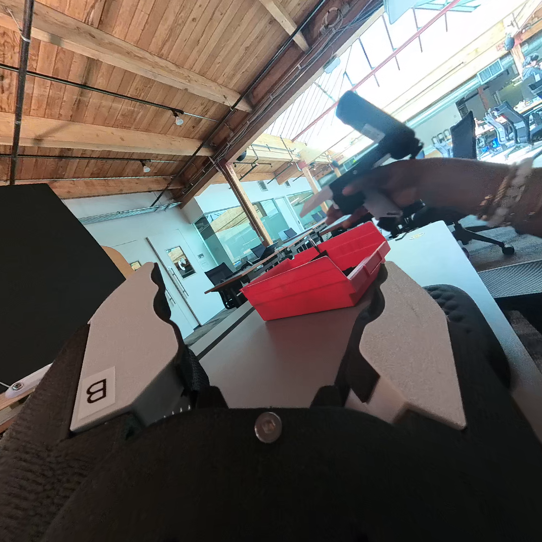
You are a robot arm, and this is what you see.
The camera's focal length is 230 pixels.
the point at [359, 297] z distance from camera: 0.40 m
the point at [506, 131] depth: 3.70 m
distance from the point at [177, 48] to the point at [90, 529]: 3.98 m
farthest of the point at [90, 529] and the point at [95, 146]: the point at [95, 146]
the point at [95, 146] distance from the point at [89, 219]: 1.67 m
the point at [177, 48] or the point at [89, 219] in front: the point at [177, 48]
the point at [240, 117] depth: 4.44 m
